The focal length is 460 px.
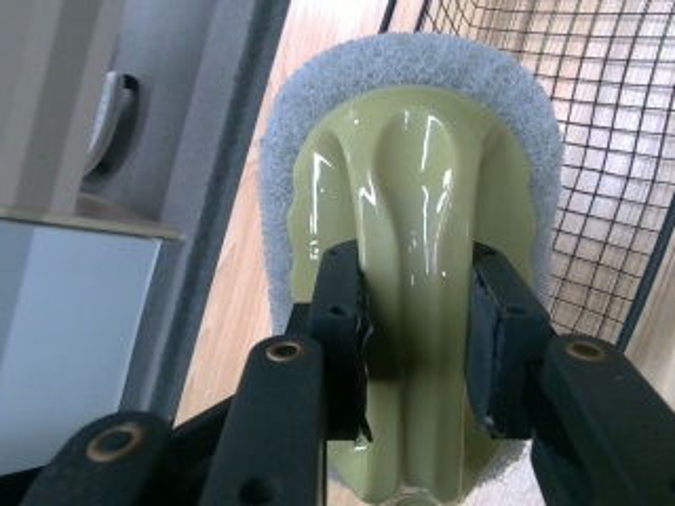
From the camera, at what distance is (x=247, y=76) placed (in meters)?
1.323

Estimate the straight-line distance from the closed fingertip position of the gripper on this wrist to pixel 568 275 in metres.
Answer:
0.190

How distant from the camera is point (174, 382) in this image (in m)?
1.355

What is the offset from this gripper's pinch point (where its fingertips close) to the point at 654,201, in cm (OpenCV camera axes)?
(15.6, -3.6, 12.4)

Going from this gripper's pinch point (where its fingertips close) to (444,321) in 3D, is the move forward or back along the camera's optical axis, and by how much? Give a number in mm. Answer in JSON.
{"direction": "back", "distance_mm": 24}

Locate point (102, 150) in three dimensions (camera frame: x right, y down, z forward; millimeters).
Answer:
(-801, -349, 1605)

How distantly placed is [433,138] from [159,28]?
1.827 metres

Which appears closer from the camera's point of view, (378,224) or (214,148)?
(378,224)

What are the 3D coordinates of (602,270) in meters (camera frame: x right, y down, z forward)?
(0.150, 0.010, 0.250)

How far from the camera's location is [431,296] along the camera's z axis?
88 mm

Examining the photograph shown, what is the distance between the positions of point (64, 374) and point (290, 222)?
133.6 cm

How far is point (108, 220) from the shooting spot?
128.0 centimetres

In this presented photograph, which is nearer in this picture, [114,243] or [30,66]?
[30,66]

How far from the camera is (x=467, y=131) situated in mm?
86

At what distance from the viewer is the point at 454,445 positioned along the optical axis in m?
0.091

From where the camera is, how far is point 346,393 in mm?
78

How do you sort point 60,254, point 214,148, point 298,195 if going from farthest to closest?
point 214,148, point 60,254, point 298,195

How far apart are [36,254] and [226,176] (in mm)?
502

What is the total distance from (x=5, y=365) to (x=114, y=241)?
1.236ft

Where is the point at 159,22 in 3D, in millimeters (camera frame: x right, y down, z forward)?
(-619, -806, 1625)

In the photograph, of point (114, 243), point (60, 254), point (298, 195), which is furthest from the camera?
point (114, 243)

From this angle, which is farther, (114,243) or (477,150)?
(114,243)

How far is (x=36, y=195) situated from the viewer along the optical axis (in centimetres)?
112.4

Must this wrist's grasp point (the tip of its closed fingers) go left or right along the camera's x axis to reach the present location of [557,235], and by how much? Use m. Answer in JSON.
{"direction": "right", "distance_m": 0.115}

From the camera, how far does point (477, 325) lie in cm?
8.5

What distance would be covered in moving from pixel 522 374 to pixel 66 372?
4.540ft

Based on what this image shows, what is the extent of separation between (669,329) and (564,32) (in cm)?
18.4
